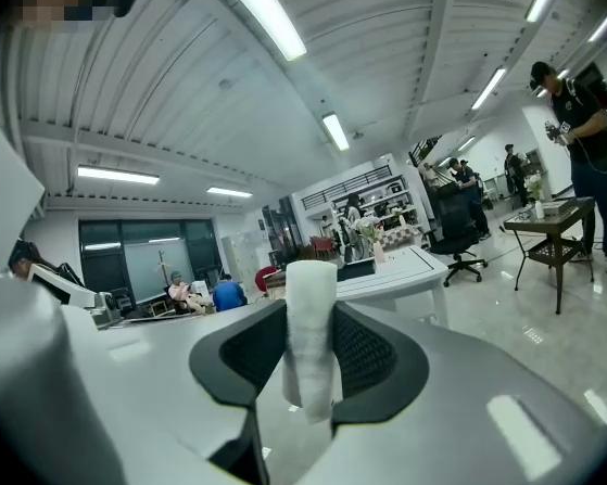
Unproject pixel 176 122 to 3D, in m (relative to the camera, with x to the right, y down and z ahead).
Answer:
(-1.650, -1.470, 1.461)

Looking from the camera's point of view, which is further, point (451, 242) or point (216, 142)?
point (216, 142)

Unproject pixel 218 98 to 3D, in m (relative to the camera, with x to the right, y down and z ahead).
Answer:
(-1.030, -1.659, 1.385)

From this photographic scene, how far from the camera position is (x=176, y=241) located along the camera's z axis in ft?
12.724

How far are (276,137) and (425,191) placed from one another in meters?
5.449

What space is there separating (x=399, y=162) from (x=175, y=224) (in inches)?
250.49

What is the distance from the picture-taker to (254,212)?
5.860 m

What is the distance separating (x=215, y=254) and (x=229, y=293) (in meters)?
2.515

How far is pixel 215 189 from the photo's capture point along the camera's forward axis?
2963mm

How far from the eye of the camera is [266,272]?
10.137ft

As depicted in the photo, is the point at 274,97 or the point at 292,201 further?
the point at 292,201

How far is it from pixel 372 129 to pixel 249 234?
4635 mm

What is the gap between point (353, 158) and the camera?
4161 mm

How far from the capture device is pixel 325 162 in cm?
405.9

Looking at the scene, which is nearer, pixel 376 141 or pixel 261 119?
pixel 261 119

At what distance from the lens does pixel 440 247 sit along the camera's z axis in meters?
1.661

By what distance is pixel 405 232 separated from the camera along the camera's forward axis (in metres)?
2.235

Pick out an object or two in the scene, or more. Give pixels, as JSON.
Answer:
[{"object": "small white cylinder", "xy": [311, 333]}]
